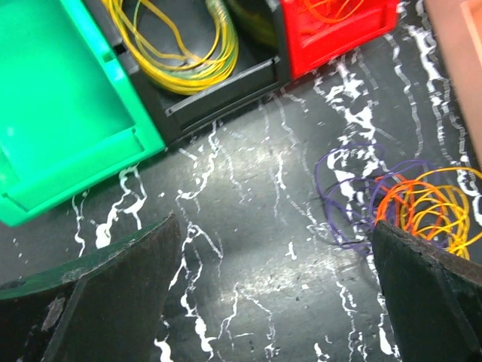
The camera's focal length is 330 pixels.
Give me the fingertip distance to the pink organizer seen at <478, 88>. Measure in cm. 29.6 cm
Give me the fingertip distance to the green bin seen at <33, 98>. Measure in cm. 24.3 cm
